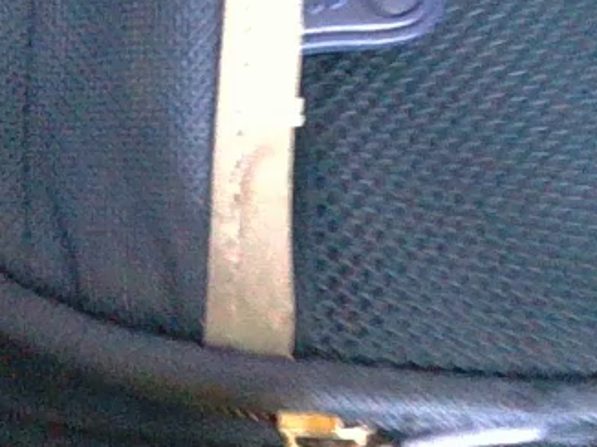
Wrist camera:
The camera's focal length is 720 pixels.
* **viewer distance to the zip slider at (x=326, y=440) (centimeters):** 9.6
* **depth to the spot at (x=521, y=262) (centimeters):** 9.4
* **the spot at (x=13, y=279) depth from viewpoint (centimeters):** 8.6
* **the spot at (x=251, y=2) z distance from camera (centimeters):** 8.3
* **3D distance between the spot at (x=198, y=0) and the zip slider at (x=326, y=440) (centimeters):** 5.8
